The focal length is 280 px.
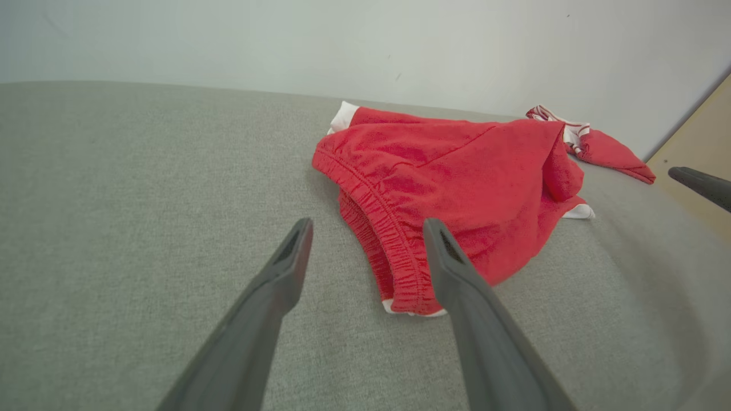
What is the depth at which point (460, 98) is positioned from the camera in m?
0.665

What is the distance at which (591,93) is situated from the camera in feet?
2.535

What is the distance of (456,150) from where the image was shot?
223 mm

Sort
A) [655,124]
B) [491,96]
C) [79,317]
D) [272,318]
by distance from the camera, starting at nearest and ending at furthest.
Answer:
[272,318]
[79,317]
[491,96]
[655,124]

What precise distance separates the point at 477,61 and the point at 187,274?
66.8cm

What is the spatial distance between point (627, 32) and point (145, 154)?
3.361ft

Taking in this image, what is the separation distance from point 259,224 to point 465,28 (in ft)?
1.901

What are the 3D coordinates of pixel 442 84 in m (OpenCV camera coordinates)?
(0.178, -0.254, 0.627)

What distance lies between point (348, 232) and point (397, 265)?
5.7cm

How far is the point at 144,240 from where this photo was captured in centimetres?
17.3

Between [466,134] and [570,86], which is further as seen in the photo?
[570,86]

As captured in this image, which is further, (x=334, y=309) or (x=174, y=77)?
(x=174, y=77)

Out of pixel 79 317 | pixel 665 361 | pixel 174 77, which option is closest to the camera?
pixel 79 317

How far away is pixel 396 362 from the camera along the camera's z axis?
0.159 meters

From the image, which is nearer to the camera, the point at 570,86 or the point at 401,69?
the point at 401,69

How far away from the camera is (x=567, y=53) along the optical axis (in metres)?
0.663

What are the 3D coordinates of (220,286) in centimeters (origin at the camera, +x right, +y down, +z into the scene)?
(-8.5, 5.3, 16.5)

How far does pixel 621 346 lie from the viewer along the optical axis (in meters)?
0.200

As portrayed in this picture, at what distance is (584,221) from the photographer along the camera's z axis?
0.993 ft

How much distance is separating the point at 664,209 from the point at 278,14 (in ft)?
2.215

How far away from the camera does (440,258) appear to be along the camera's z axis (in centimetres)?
8.6

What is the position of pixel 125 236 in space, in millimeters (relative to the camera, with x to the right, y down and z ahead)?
(-150, 24, 173)

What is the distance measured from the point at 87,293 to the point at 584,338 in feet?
1.052
